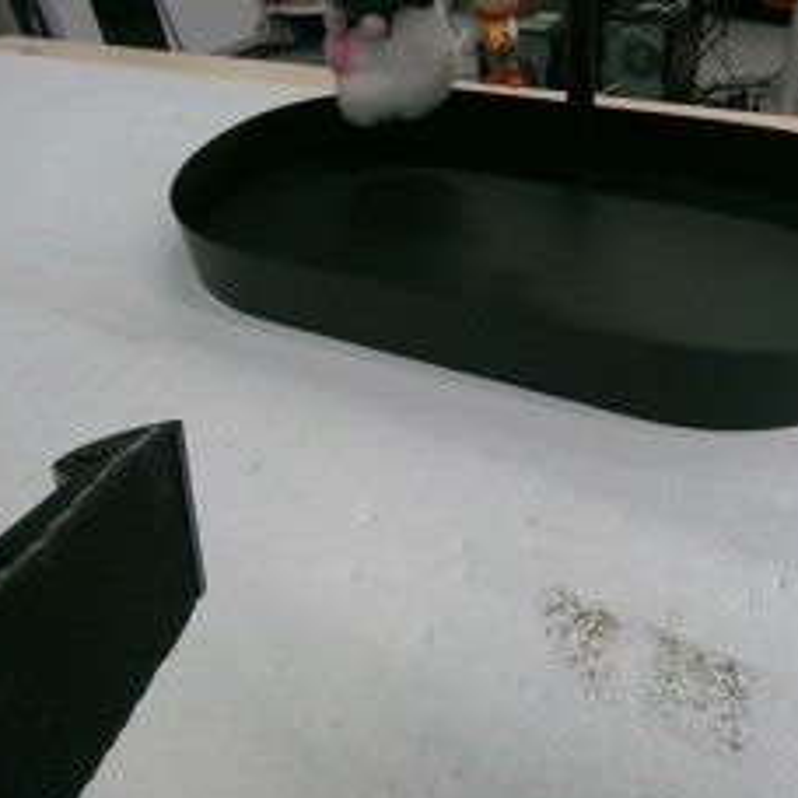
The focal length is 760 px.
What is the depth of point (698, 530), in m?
0.20
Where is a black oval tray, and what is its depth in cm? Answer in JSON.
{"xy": [673, 271], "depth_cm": 28.9}
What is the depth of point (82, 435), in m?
0.24
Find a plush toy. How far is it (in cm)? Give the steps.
Pixel: (390, 36)
Endpoints: (330, 63), (456, 63)
Span in the image = 456 - 330 = 126 px
True span ≈ 5.5 cm
Depth = focal length * true span / span in the image = 760 * 5.5 / 126 = 33.2 cm
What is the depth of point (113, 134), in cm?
43.8
